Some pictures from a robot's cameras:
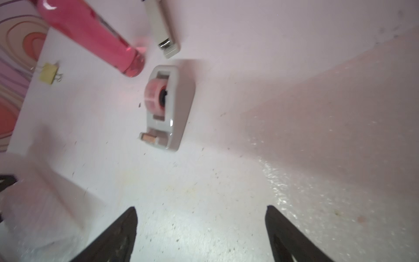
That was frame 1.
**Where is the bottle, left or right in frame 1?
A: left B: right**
A

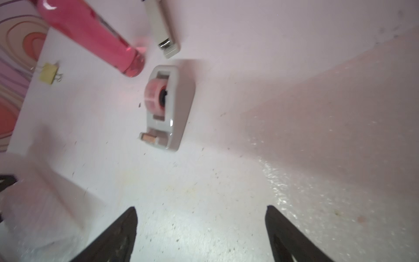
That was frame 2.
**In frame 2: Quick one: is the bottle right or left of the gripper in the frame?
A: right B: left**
B

